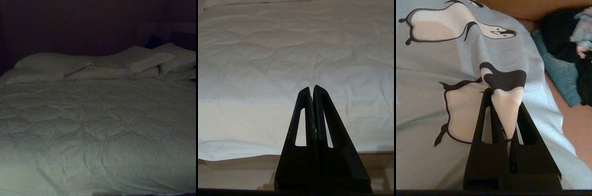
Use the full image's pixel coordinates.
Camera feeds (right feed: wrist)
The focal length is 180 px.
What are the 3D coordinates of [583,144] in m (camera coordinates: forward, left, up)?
(0.559, -0.285, -0.146)

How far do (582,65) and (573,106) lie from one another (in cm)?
12.9

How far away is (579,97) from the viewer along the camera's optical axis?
554mm

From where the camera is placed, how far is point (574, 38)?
19.72 inches

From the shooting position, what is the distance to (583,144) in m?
0.559

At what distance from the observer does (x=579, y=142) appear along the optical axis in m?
0.556

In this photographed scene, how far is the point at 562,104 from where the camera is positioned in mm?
562

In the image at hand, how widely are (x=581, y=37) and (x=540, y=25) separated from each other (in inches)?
5.32

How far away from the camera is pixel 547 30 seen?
0.525 m

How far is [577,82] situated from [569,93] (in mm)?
41

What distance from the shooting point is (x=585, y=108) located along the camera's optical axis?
0.576 meters

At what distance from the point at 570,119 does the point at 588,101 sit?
0.266 ft

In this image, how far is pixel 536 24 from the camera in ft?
1.876

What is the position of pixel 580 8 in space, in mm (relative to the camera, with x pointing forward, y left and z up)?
(492, -242, 253)

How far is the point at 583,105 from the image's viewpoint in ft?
1.862

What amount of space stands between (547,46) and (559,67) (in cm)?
7.5

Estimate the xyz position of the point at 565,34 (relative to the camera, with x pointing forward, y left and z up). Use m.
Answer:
(0.504, -0.204, 0.183)

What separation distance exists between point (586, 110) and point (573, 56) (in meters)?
0.183
